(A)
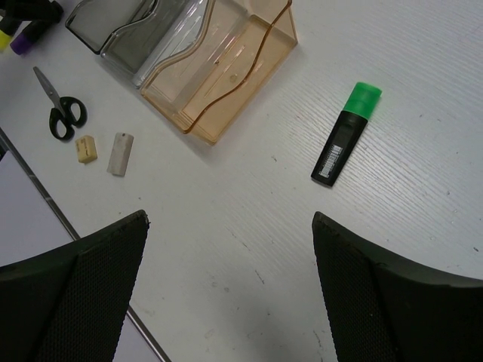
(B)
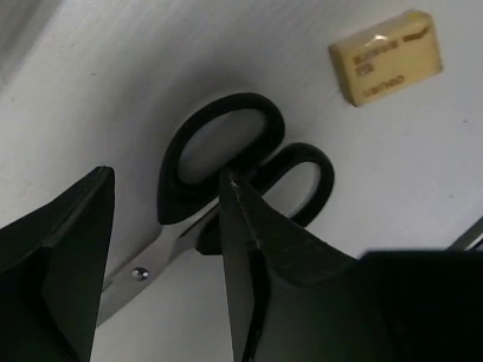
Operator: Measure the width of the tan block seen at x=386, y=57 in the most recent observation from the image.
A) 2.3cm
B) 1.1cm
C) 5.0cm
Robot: A
